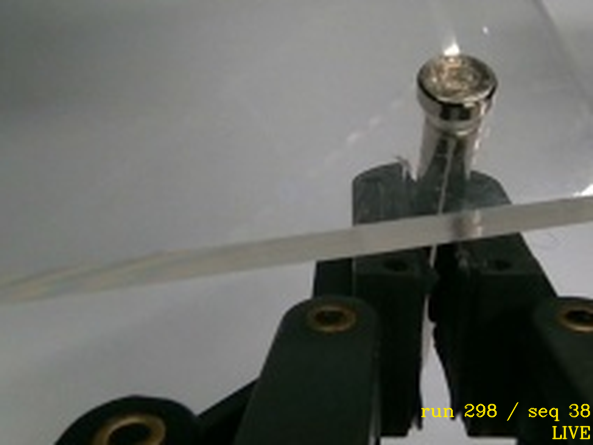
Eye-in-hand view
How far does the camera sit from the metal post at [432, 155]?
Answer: 9.0 cm.
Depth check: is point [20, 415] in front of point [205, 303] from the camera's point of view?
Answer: Yep.
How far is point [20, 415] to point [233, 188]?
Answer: 8.4 cm.
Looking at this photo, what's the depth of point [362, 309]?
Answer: 7.7 cm.
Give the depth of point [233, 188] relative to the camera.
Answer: 19.3 cm.
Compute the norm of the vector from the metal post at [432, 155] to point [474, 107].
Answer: 1.0 cm.
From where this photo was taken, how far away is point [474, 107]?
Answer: 8.4 cm.
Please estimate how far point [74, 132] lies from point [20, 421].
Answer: 8.7 cm.
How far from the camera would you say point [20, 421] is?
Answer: 14.2 cm.
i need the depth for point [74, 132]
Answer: 19.3 cm.
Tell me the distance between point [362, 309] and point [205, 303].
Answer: 9.8 cm.
